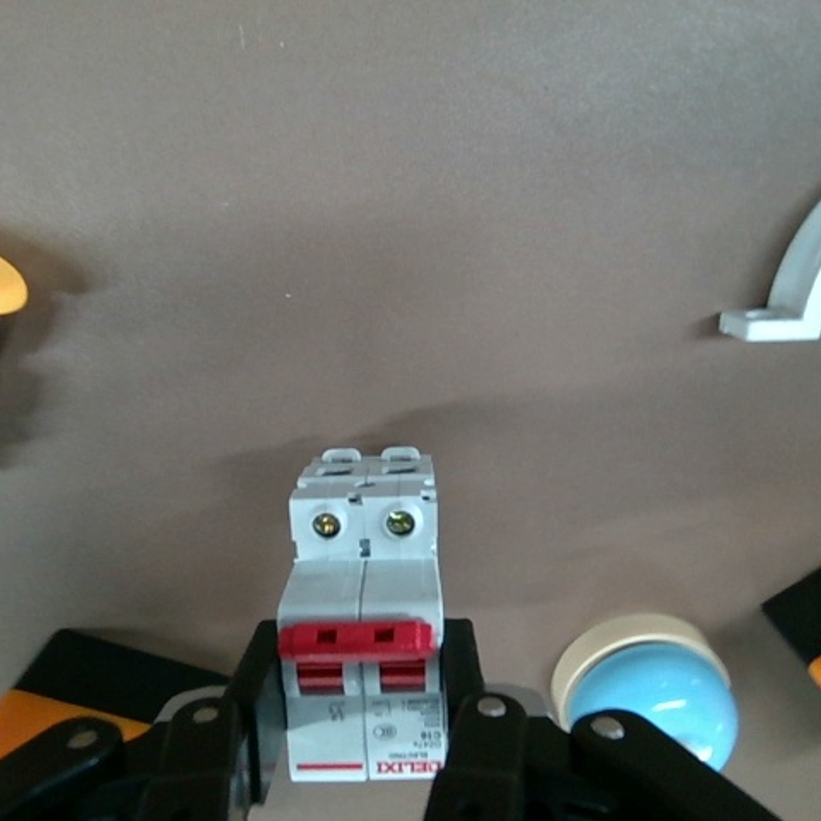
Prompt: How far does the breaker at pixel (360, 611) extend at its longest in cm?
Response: 8.4 centimeters

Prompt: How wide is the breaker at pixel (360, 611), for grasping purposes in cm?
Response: 3.5 centimeters

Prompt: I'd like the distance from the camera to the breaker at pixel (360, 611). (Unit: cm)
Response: 14.1 centimeters

